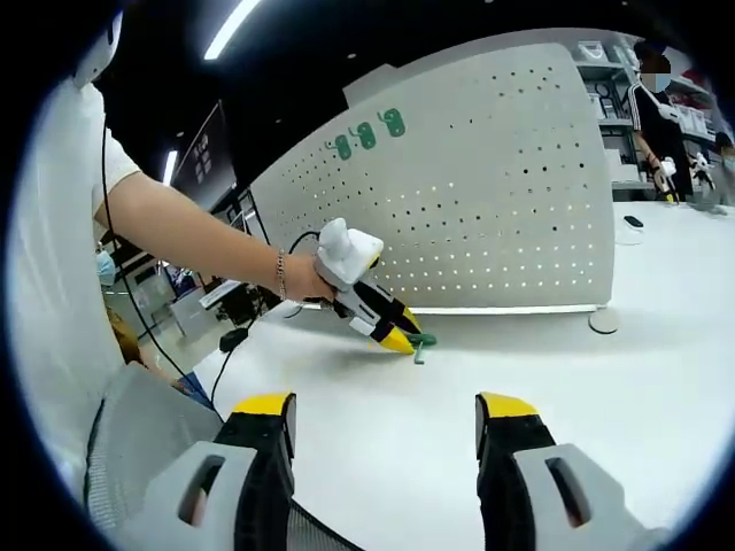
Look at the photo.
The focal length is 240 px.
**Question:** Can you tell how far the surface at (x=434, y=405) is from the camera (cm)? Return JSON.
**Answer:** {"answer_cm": 23.8}

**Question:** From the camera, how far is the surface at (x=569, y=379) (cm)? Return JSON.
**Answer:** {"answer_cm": 18.8}

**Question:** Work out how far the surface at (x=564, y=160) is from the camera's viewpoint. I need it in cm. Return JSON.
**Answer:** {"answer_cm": 20.1}

